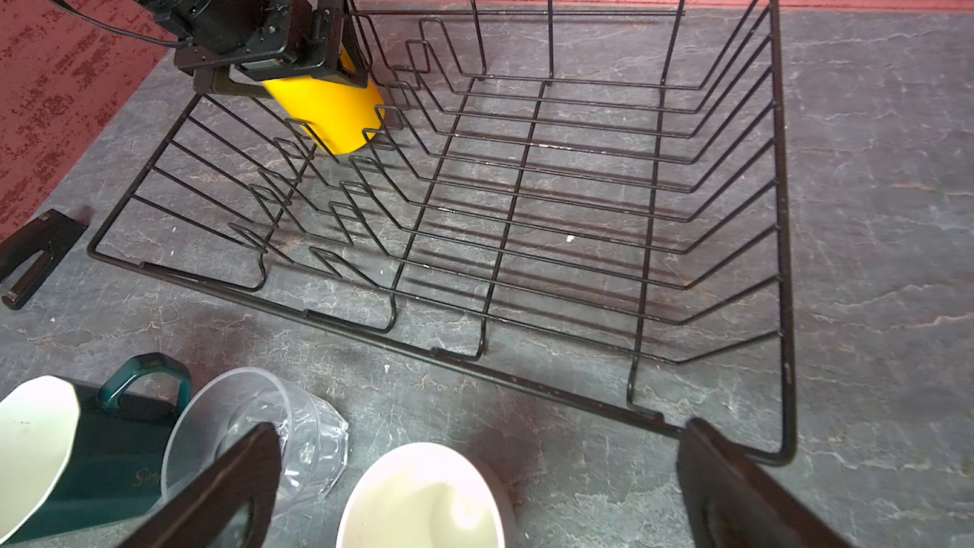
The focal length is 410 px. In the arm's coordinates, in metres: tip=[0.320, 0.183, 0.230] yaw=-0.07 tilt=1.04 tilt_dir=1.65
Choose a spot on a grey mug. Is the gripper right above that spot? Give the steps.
Grey mug: pixel (419, 513)
Going straight down, the gripper lands at: (552, 476)
Error right in the image ≈ -0.088 m
Error up in the image ≈ -0.020 m
Image right, in the arm's axes = (cos(yaw), sin(yaw)) = (cos(-0.07), sin(-0.07)) = (0.998, -0.070)
Image up, in the arm's axes = (-sin(yaw), cos(yaw)) = (0.070, 0.998)
Move = error right · image right + error up · image up = -0.088 · (0.998, -0.070) + (-0.020) · (0.070, 0.998) = (-0.089, -0.014) m
Goal = tip + move = (0.320, 0.183) + (-0.089, -0.014) = (0.231, 0.169) m
Distance to move = √((-0.089)² + (-0.014)²) = 0.090 m
Lined up (within 0.02 m)? 0.090 ≥ 0.02, so no
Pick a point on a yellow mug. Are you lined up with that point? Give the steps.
Yellow mug: pixel (332, 111)
Going straight down, the gripper lands at: (552, 476)
Error right in the image ≈ -0.165 m
Error up in the image ≈ 0.261 m
Image right, in the arm's axes = (cos(yaw), sin(yaw)) = (cos(-0.07), sin(-0.07)) = (0.998, -0.070)
Image up, in the arm's axes = (-sin(yaw), cos(yaw)) = (0.070, 0.998)
Move = error right · image right + error up · image up = -0.165 · (0.998, -0.070) + 0.261 · (0.070, 0.998) = (-0.146, 0.272) m
Goal = tip + move = (0.320, 0.183) + (-0.146, 0.272) = (0.174, 0.455) m
Distance to move = √((-0.146)² + 0.272²) = 0.309 m
Lined up (within 0.02 m)? 0.309 ≥ 0.02, so no
